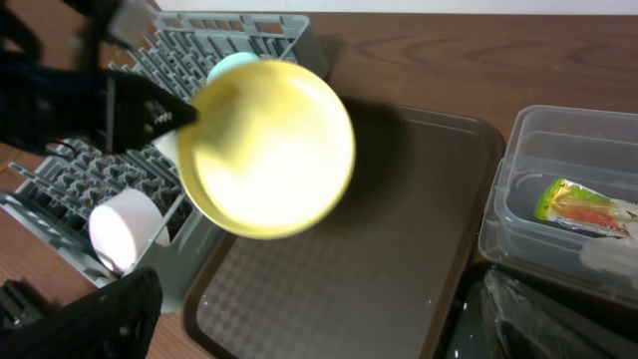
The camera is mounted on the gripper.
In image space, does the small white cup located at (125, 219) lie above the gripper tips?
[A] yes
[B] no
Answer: A
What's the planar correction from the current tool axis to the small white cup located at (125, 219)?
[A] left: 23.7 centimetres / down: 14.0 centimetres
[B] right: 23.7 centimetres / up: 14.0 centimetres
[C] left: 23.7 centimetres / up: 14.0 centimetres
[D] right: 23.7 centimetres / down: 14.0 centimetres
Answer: A
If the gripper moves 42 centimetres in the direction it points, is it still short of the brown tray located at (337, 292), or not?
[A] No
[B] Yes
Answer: A
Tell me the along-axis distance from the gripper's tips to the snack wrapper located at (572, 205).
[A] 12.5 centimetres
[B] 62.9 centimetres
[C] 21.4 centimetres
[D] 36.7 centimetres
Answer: C
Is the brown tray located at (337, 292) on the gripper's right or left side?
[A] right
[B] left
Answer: A
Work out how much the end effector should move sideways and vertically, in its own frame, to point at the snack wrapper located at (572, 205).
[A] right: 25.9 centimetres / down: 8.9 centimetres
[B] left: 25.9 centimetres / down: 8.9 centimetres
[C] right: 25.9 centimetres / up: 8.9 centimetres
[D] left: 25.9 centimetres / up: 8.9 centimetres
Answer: A
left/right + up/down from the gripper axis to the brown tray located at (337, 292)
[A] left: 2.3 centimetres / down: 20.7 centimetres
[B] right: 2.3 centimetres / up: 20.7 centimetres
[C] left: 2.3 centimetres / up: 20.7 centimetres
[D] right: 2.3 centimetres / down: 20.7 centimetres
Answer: D
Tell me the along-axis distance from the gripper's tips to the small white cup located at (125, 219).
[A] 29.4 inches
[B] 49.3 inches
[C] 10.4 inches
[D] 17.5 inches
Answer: C
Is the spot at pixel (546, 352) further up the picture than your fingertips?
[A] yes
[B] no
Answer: B
